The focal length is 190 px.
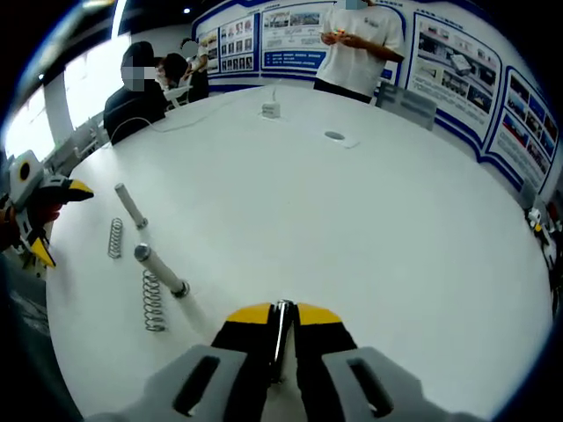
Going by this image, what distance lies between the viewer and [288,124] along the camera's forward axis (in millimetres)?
370

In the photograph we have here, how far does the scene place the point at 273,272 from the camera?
0.467 ft

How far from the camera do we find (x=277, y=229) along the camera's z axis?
0.17 metres

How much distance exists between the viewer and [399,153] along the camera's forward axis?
31.6 cm

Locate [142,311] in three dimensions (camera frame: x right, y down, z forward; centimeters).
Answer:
(-11.8, 7.9, 10.5)

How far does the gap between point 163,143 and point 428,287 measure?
1.650 ft

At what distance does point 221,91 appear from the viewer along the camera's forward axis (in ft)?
9.89

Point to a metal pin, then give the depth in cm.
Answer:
(280, 334), 9.6 cm

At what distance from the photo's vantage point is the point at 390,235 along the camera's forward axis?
0.560ft

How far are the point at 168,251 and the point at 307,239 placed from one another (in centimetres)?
13.2

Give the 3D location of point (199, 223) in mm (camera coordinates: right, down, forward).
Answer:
(-86, 7, 173)

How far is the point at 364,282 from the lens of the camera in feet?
0.45

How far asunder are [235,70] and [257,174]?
3448 mm

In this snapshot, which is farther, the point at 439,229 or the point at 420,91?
the point at 420,91

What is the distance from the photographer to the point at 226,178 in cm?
22.5

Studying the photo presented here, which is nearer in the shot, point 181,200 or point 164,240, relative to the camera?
point 164,240

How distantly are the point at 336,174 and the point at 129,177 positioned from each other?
0.34 metres
